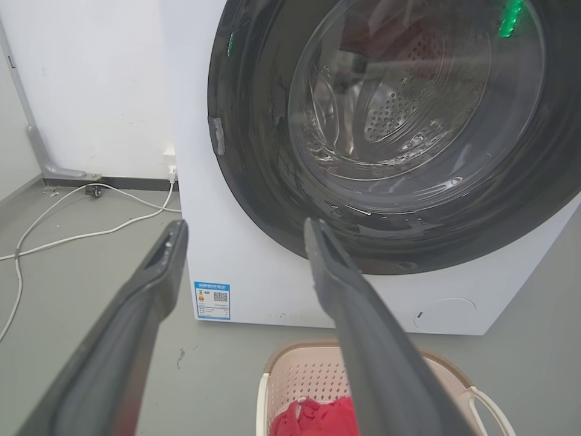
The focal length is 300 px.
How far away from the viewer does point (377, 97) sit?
42.6 cm

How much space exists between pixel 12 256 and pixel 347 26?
1028 mm

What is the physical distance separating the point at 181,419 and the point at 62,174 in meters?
1.01

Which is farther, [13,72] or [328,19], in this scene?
[13,72]

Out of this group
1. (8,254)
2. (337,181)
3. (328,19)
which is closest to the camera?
(328,19)

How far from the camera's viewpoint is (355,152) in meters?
0.46

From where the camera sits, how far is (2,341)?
559 mm

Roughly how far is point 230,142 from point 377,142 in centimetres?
22.6

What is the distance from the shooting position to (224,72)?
323mm

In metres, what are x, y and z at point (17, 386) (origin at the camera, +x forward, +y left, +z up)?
(0.497, 0.520, -0.326)

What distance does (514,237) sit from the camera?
457mm

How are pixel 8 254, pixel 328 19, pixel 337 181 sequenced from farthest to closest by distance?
pixel 8 254, pixel 337 181, pixel 328 19

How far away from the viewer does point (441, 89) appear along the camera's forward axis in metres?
0.42

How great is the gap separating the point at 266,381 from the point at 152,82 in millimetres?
938

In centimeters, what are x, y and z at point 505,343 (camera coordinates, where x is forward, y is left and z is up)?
(69.0, -46.2, -27.2)

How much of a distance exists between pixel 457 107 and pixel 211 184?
0.36m

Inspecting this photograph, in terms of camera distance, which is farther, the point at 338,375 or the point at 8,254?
the point at 8,254

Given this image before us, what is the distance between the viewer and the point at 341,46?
1.215ft

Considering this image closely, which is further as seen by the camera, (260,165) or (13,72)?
(13,72)

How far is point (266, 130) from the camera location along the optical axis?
0.37 meters

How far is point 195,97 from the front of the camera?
35.6 cm

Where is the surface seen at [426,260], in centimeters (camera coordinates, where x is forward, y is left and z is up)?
(47.8, -20.4, -6.3)

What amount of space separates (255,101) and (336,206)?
0.19m
